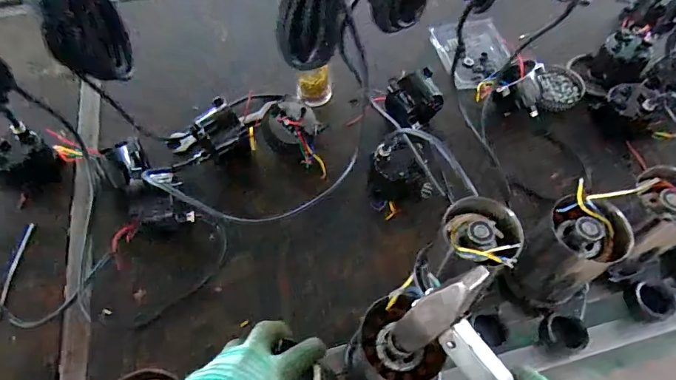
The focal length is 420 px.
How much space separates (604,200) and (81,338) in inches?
28.19

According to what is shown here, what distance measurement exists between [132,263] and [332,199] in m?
0.319

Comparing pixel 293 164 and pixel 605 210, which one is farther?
pixel 293 164

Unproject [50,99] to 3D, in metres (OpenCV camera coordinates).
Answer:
(-0.514, -0.162, 0.756)

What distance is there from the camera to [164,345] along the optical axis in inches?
23.01

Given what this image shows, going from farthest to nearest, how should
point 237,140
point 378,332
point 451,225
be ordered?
point 237,140, point 451,225, point 378,332

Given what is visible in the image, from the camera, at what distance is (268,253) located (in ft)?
2.145

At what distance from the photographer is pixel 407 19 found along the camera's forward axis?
1.517 ft

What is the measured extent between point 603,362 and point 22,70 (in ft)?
5.204

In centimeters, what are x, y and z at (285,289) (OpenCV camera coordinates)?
(-7.9, 15.0, 63.8)

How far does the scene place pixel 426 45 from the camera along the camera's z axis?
2.876 feet

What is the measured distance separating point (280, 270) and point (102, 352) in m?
0.265

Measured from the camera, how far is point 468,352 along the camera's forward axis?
14.82 inches

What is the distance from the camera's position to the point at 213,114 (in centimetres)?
70.3

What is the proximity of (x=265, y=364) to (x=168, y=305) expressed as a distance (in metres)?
0.297

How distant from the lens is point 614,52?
2.634 feet

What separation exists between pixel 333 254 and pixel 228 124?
0.274 m

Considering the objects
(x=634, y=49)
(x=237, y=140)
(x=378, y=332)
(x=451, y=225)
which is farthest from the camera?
(x=634, y=49)

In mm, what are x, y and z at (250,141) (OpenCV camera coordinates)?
(-147, -81, 711)

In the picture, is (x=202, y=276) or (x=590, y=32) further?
(x=590, y=32)

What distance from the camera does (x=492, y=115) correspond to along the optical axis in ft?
2.471

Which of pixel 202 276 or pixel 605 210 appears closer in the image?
pixel 605 210

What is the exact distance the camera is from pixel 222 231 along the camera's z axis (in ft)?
2.158
